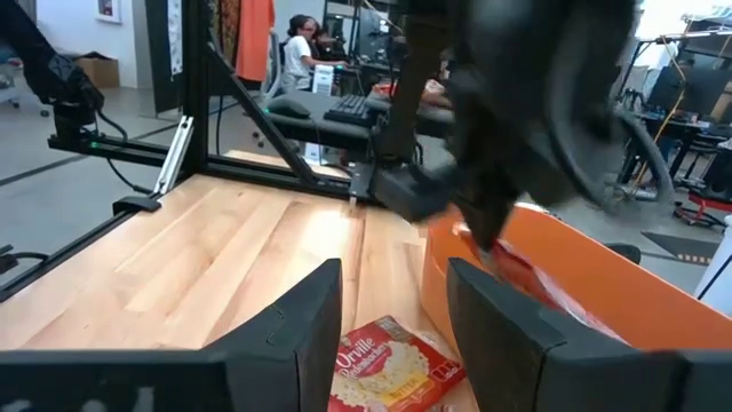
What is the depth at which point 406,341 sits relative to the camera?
375 mm

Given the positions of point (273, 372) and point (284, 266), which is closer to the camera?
point (273, 372)

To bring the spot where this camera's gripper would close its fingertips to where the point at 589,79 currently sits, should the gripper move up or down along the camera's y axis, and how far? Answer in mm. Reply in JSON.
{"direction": "up", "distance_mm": 78}

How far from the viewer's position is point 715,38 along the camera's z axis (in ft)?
11.282

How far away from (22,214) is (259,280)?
2.365 metres

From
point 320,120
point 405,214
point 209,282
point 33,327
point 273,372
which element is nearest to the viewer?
point 273,372

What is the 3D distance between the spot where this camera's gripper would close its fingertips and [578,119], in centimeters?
13.5

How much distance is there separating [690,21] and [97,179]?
5.420 m

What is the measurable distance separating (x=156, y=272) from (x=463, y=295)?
16.64 inches

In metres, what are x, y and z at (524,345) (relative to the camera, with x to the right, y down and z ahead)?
(0.028, 0.024, 0.064)

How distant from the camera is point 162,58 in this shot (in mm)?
3551

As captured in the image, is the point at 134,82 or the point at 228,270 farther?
the point at 134,82

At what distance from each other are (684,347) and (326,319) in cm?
41.4

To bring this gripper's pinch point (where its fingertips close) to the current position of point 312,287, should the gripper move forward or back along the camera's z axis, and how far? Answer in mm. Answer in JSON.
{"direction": "back", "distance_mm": 26}

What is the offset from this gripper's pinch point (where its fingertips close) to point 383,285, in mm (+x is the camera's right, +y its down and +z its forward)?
(16, 81, 365)

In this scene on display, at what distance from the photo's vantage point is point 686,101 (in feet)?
11.406

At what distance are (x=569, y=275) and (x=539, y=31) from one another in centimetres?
37.0

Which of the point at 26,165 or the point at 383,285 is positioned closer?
the point at 383,285

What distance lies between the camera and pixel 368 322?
1.332ft

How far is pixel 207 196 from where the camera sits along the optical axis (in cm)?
61.9

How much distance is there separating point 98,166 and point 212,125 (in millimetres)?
2602

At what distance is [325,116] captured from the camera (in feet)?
3.378

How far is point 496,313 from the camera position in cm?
7.3

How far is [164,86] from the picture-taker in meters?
3.619

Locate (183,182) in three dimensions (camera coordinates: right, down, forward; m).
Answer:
(-0.318, -0.045, 0.654)

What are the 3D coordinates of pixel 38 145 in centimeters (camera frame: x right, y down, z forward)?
(-258.0, -49.1, 290.9)

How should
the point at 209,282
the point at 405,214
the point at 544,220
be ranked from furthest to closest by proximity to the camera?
the point at 544,220, the point at 209,282, the point at 405,214
